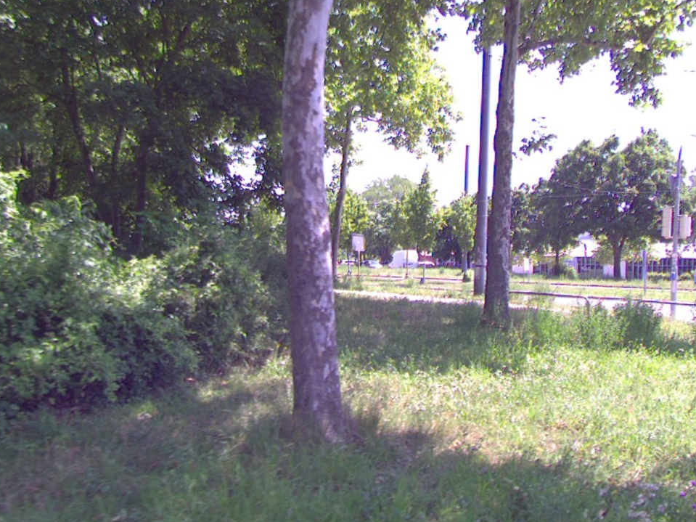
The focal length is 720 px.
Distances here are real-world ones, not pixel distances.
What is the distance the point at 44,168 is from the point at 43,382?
52.8ft

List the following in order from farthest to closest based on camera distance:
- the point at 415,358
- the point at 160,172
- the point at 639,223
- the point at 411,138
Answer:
the point at 639,223
the point at 411,138
the point at 160,172
the point at 415,358

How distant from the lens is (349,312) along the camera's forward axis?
14.7 metres

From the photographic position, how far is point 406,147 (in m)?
31.6

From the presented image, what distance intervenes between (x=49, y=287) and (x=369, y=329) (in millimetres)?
6199

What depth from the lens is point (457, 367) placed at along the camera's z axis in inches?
342

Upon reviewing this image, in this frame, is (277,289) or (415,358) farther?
(277,289)

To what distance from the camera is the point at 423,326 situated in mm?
12714

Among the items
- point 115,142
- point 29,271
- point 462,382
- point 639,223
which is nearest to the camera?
point 29,271

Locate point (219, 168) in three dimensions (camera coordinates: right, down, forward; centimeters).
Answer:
(-654, -453, 3641)

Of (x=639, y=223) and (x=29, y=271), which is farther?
(x=639, y=223)

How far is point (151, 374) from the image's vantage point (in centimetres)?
686

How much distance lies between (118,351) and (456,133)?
81.6 ft

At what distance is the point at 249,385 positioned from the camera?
7332 millimetres

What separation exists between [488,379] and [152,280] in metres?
3.93

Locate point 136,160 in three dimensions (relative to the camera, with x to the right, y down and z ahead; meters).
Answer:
(-4.96, -2.27, 16.58)

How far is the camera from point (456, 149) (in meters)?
29.7

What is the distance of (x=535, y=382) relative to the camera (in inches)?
280

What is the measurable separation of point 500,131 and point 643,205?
4894 cm

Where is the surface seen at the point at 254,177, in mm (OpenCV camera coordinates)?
(-2246, -1915, 17101)

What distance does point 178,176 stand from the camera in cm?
1593

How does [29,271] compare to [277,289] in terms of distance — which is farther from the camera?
[277,289]

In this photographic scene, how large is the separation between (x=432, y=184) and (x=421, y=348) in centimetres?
3144
